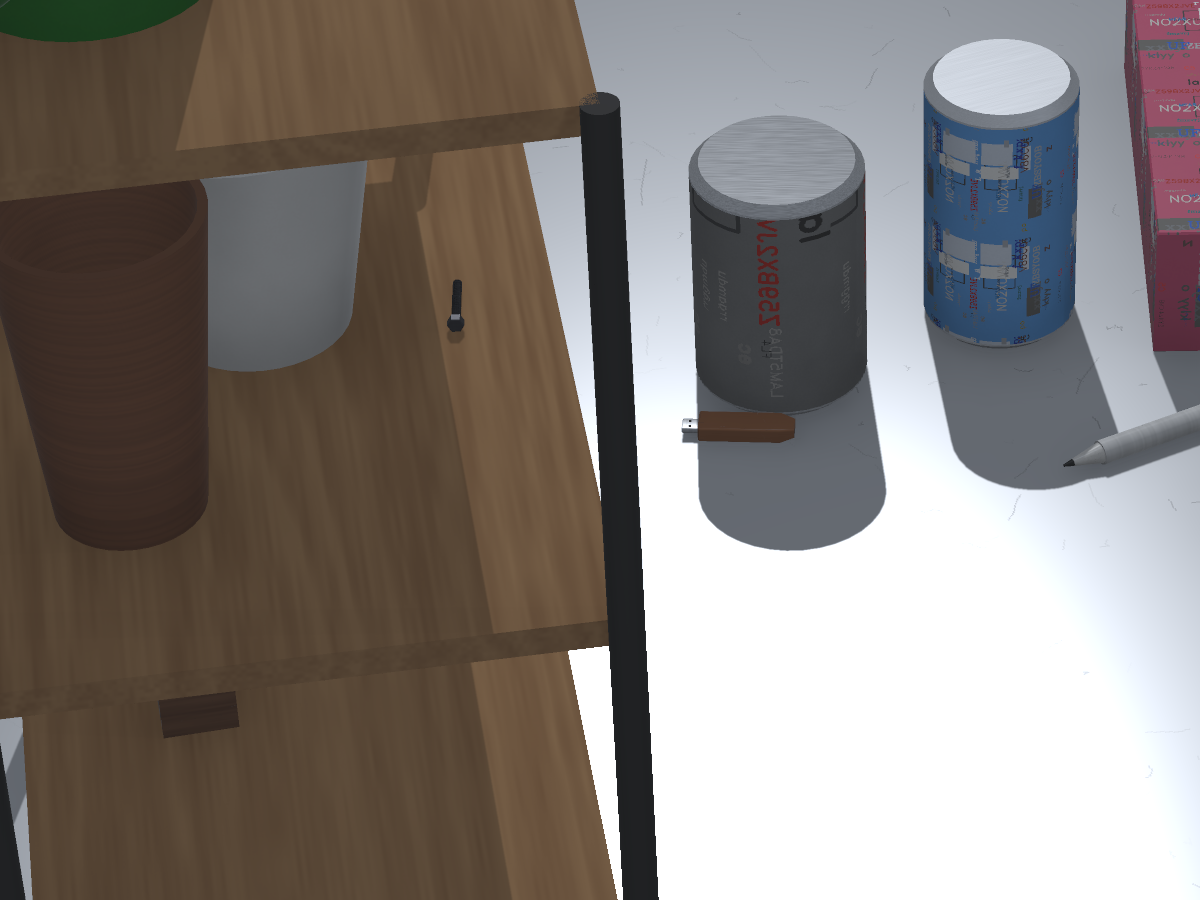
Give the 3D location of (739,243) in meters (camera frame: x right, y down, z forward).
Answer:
(0.058, -0.086, 1.945)

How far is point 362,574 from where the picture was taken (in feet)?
4.454

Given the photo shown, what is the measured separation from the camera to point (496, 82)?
48.76 inches

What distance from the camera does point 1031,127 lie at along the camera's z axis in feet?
6.423

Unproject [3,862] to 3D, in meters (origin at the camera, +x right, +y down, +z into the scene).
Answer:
(-0.173, 0.119, 1.355)

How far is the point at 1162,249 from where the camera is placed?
1991 mm

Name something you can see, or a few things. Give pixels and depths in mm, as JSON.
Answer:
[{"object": "bolt", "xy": [456, 316], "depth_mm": 1447}, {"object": "plug", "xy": [741, 427], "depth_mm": 1984}]

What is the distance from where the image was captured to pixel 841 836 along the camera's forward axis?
179.2 cm

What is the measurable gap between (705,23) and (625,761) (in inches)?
36.62

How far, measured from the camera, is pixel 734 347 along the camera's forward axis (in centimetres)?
198.1

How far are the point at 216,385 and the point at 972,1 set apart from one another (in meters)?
0.892

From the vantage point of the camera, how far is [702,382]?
2014 millimetres

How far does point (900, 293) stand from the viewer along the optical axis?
6.781ft

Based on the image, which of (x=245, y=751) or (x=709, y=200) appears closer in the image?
(x=245, y=751)

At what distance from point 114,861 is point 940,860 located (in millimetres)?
384

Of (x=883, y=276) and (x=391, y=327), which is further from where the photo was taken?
(x=883, y=276)

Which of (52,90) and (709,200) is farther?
(709,200)

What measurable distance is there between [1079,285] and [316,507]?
749 mm
